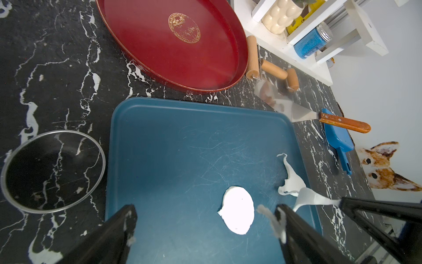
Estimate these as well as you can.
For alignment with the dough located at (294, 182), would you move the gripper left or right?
right

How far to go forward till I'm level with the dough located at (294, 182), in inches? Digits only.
6.4

